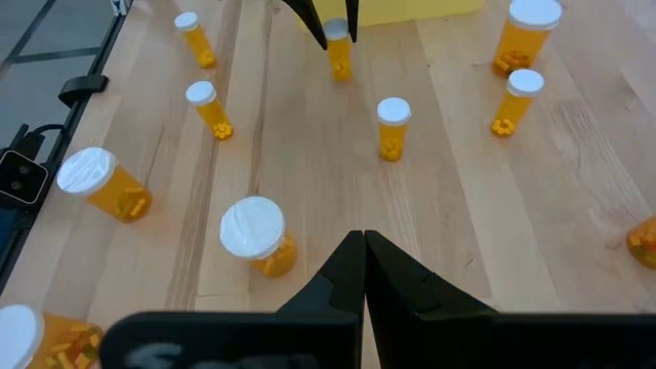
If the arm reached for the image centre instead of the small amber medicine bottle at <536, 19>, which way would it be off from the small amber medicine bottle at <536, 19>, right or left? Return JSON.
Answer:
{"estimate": "left"}
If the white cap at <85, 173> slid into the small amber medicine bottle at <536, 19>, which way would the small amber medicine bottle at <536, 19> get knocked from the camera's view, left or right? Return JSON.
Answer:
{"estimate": "right"}
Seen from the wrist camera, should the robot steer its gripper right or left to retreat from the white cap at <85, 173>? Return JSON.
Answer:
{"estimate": "right"}
